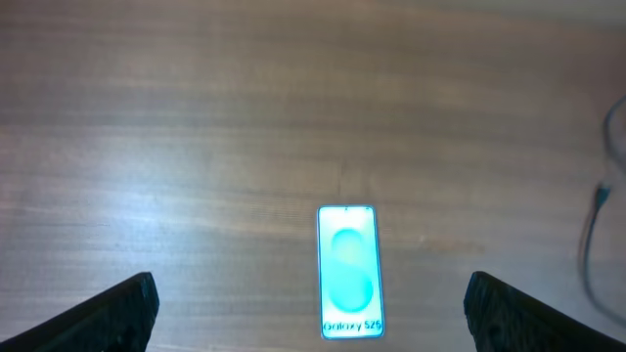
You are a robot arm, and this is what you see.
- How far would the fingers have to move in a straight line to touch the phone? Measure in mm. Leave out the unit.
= 287
